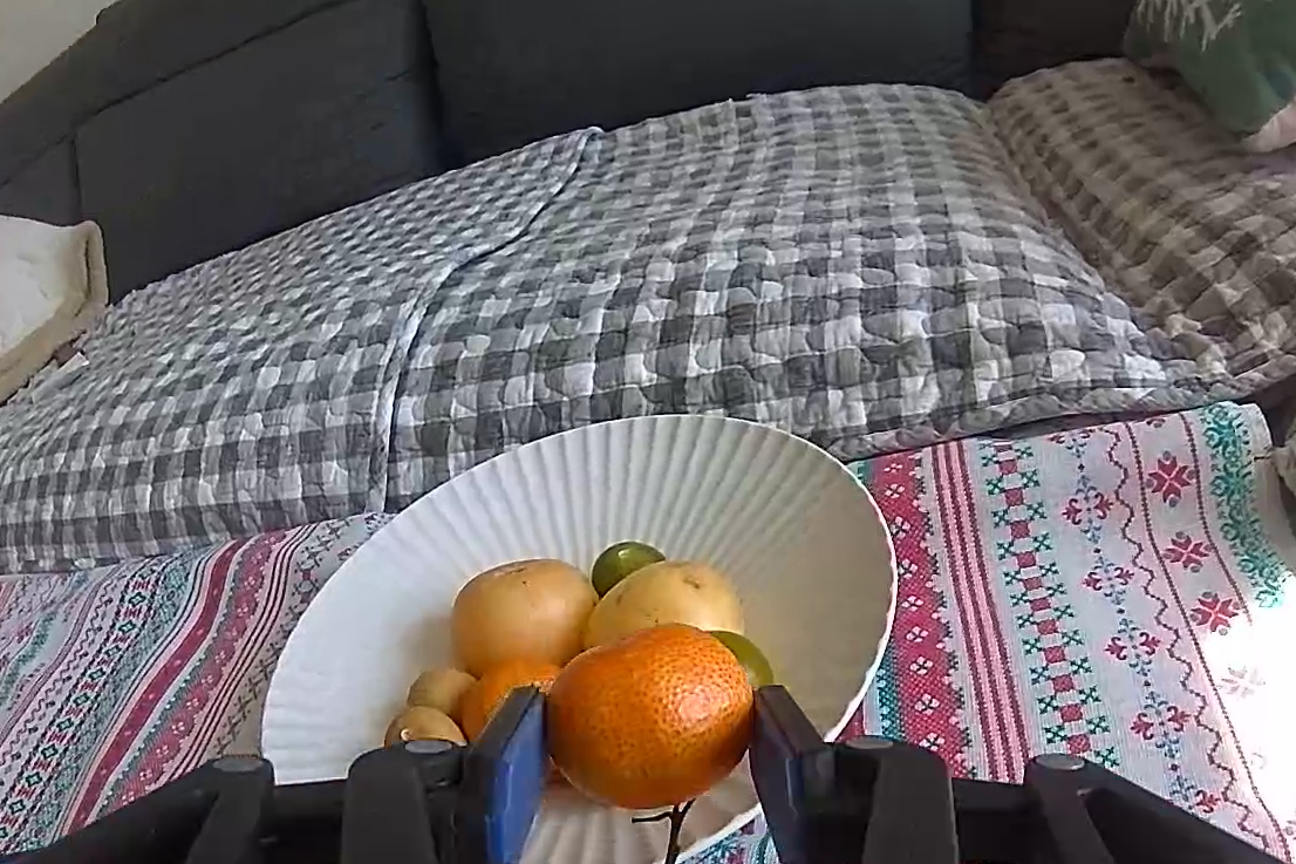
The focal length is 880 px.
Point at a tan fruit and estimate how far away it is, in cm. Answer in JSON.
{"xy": [676, 589], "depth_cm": 25.3}
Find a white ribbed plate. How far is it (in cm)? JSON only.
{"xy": [748, 498], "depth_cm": 30.8}
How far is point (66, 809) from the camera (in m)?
0.31
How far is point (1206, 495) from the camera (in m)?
0.26
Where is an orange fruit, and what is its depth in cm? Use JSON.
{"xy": [650, 715], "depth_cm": 12.9}
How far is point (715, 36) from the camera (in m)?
0.72
